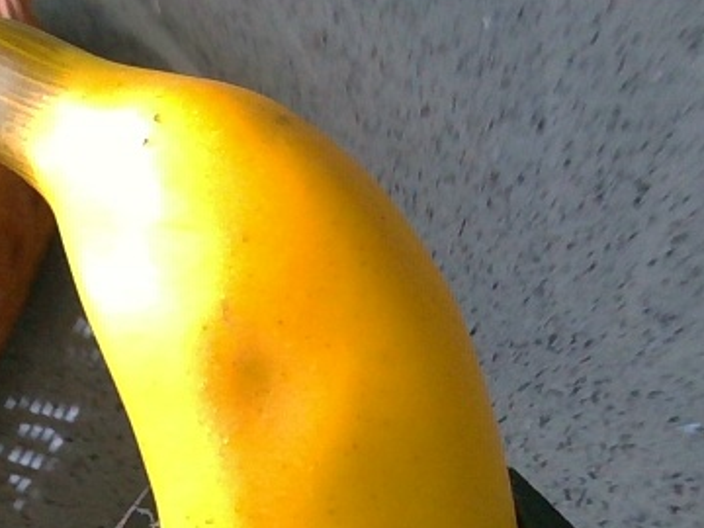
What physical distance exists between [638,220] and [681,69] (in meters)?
0.045

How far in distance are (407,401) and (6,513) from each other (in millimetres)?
230

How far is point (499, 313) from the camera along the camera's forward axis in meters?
0.227

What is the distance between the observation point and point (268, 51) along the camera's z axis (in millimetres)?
271

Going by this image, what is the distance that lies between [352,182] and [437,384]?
0.022 metres

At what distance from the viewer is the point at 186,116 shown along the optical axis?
0.080 meters

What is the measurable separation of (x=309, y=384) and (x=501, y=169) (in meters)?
0.180

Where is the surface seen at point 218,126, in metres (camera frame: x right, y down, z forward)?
(-0.014, -0.014, 0.079)

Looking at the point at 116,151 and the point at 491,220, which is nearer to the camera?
the point at 116,151

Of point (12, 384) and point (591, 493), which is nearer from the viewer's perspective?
point (591, 493)

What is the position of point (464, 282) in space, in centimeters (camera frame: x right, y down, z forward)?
(3.2, 0.6, 23.1)

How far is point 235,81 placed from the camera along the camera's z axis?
10.67 inches

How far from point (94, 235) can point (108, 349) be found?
1.2 cm

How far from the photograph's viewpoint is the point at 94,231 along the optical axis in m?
0.080

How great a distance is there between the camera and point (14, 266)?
251 millimetres

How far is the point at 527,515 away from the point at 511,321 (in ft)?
0.460

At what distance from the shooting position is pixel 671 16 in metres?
0.237

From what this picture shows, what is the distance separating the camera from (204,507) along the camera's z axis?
2.74 inches

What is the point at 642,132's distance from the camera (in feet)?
0.754

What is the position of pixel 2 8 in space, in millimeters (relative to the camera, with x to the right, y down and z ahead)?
(-99, -73, 217)

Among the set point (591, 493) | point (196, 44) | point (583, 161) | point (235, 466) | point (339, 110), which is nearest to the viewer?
point (235, 466)

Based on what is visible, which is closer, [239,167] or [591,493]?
[239,167]

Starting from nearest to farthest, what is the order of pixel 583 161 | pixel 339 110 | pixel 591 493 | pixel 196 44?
pixel 591 493 → pixel 583 161 → pixel 339 110 → pixel 196 44
